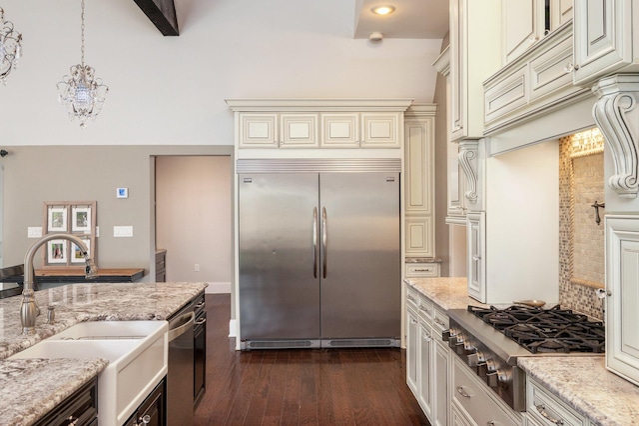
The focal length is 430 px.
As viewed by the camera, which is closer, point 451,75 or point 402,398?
point 451,75

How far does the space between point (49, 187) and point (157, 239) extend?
8.24 feet

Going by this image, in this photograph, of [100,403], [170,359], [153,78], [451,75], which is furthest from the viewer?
[153,78]

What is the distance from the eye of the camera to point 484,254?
2475mm

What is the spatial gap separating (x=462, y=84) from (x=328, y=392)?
245cm

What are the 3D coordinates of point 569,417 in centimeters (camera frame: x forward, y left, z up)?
(123, -72, -59)

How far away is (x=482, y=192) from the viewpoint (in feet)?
8.13

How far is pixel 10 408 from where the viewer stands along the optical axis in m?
1.12

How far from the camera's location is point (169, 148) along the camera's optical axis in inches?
190

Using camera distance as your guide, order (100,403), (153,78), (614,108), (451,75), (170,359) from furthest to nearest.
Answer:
(153,78)
(451,75)
(170,359)
(100,403)
(614,108)

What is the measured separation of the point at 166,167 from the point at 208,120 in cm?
281

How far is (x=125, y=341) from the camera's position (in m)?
1.85

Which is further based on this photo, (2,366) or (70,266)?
(70,266)

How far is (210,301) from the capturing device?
22.1 ft

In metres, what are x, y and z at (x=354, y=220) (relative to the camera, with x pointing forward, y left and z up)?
(4.37, -0.36, -0.08)

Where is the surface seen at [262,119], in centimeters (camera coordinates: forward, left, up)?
(435, 58, 94)

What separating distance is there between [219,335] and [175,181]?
10.7 feet

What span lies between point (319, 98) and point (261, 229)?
58.3 inches

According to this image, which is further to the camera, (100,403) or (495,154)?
(495,154)

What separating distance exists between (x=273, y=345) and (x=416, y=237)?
1.91 m

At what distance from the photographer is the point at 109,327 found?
218 cm

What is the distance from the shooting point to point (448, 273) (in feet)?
14.2

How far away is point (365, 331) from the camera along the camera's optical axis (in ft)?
14.5
